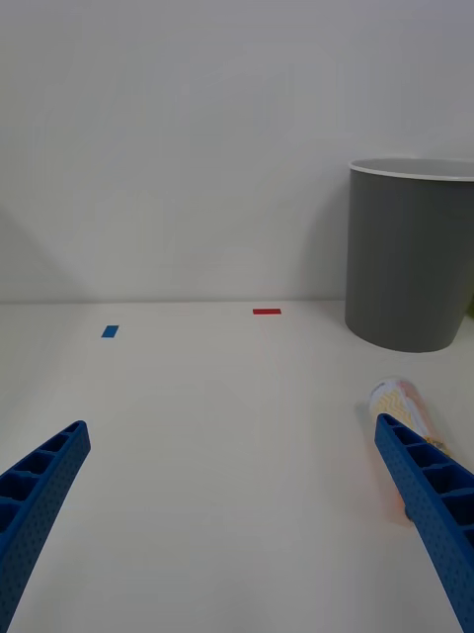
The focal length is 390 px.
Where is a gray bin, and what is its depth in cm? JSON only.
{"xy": [410, 255], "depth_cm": 46.2}
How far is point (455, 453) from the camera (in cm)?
36.6
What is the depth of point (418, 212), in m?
0.432
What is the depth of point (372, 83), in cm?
52.5
